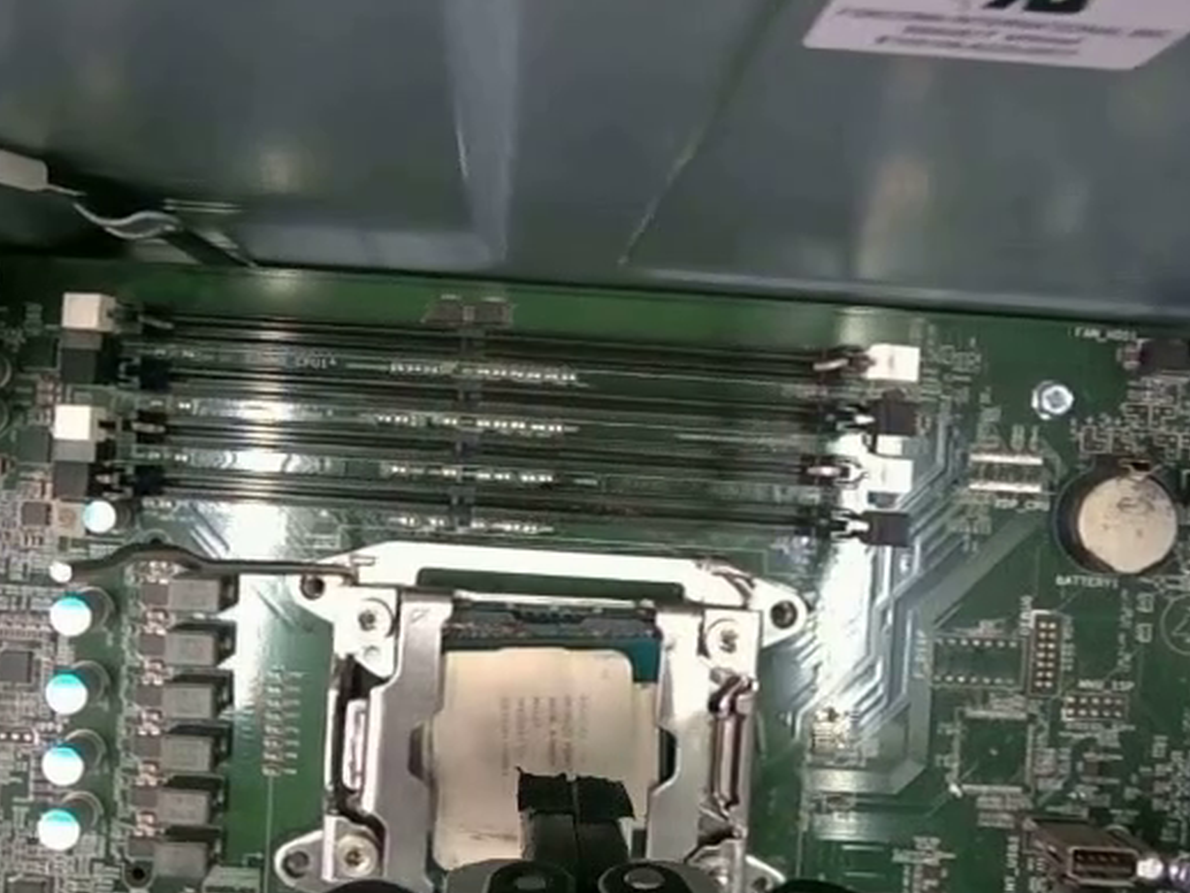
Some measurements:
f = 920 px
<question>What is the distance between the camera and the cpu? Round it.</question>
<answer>0.18 metres.</answer>
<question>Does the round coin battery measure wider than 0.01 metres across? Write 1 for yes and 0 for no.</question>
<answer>1</answer>
